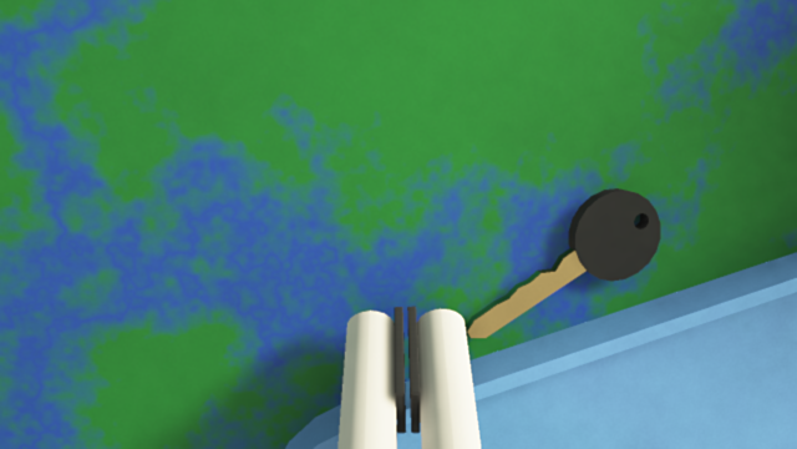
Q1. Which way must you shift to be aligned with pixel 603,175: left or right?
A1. Right, that's it.

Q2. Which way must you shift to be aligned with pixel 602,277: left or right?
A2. Right, that's it.

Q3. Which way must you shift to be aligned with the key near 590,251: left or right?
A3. Right, that's it.

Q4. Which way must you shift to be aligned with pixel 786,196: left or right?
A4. Right, that's it.

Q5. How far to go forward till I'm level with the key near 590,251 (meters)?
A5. It's 0.016 meters.

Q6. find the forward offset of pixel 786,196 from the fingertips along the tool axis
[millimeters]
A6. 32 millimeters.

